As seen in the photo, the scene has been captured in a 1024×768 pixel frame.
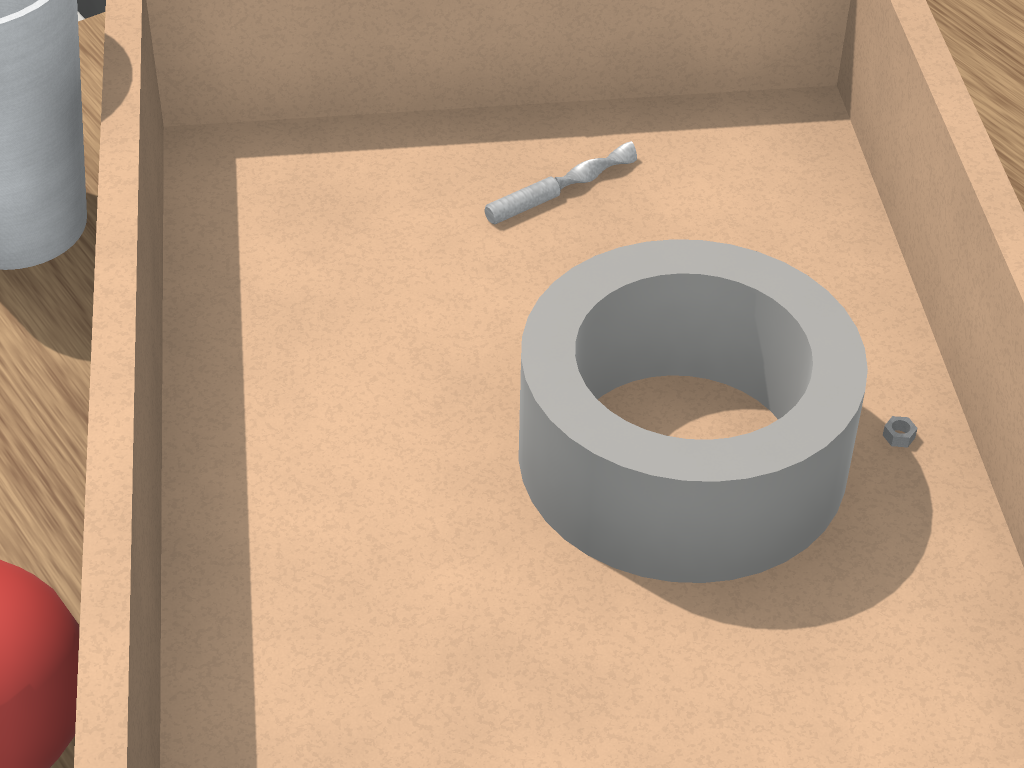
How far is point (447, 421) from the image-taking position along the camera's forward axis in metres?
0.679

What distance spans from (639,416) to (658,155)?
14.3 cm

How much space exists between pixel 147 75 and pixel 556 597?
0.832ft

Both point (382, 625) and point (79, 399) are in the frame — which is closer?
point (382, 625)

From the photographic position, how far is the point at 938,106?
2.261 feet

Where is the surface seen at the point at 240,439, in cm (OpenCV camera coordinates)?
(-9.2, 1.9, 67.2)

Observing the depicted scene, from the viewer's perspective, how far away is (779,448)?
606 mm

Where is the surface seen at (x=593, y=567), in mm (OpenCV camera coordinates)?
(26, 59, 634)

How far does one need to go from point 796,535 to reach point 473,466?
0.362 ft

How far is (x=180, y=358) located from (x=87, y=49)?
7.73 inches

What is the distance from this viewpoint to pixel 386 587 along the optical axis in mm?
627

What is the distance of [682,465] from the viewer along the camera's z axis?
0.601 m

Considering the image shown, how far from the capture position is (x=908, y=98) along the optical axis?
72.1cm

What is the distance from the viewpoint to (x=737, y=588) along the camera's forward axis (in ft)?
2.064

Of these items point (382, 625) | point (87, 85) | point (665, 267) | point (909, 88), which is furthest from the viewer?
point (87, 85)

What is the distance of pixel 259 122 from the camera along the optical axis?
794 millimetres

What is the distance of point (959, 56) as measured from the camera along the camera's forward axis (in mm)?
837

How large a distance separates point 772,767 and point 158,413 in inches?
9.25

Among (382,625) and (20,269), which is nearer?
(382,625)

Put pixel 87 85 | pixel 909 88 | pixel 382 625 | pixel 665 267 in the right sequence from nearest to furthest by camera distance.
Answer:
pixel 382 625 < pixel 665 267 < pixel 909 88 < pixel 87 85

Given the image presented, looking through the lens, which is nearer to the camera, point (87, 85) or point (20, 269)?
point (20, 269)

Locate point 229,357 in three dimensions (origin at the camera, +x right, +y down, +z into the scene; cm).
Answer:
(-9.9, -0.9, 69.9)

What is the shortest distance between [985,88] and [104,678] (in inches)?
18.68
